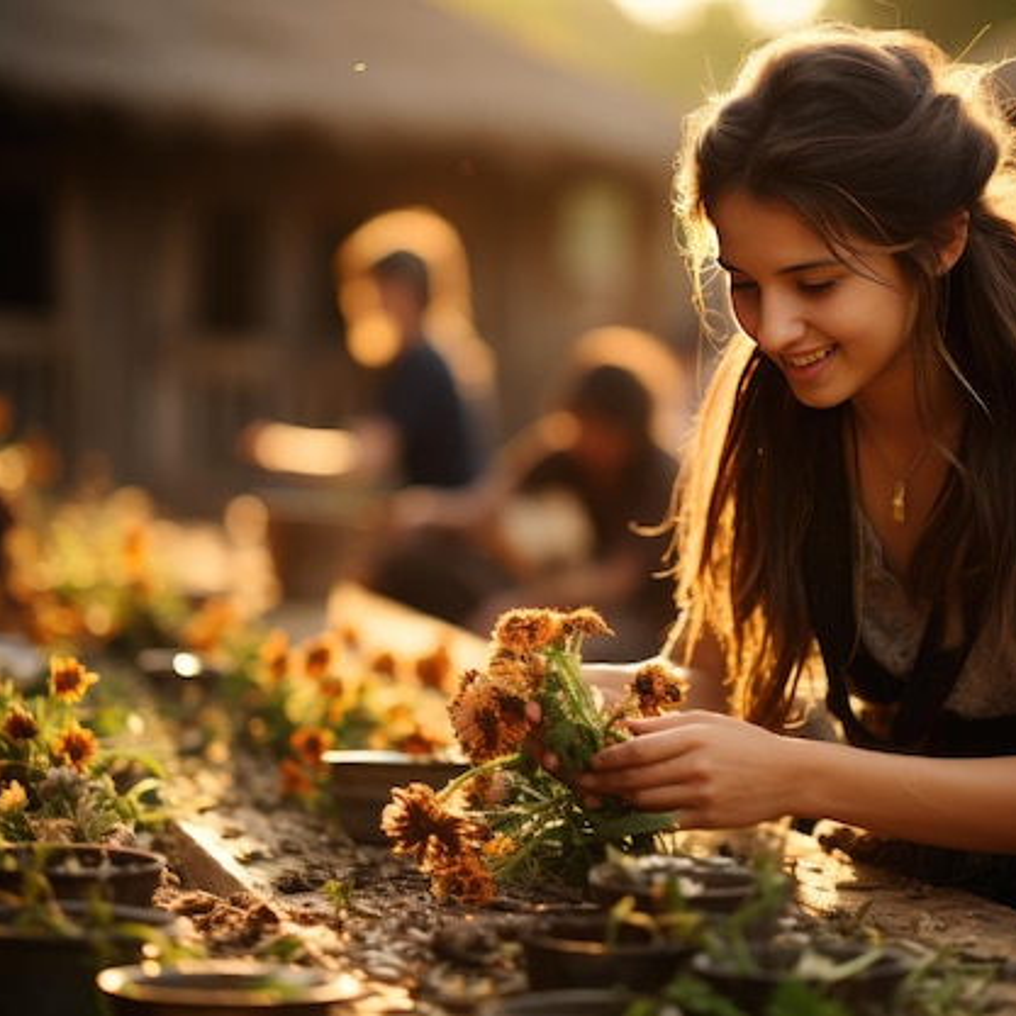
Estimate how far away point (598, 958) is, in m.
2.201
